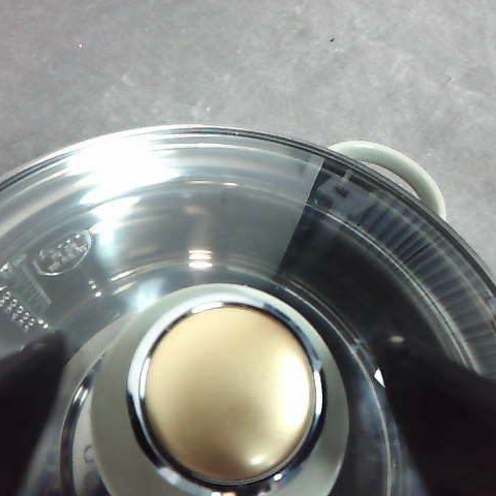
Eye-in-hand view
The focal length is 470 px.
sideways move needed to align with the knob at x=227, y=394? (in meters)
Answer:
It's 0.002 m right.
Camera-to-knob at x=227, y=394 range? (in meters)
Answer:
It's about 0.112 m away.
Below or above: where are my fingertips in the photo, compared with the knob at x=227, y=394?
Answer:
The fingertips appear above the knob at x=227, y=394 in the photo.
